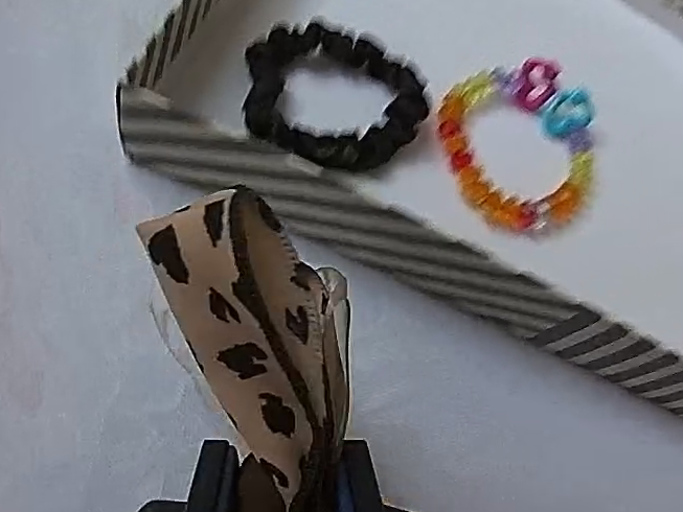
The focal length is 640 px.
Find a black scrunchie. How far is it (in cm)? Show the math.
Location: (285, 44)
Opposite edges: (246, 57), (414, 133)
Size in the image = √((414 − 246)² + (133 − 57)²) = 184 px
Actual size ≈ 6.4 cm
Depth = focal length × actual size ÷ size in the image = 640 × 6.4 ÷ 184 = 22.3 cm
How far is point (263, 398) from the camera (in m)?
0.099
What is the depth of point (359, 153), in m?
0.208
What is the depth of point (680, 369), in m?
0.175
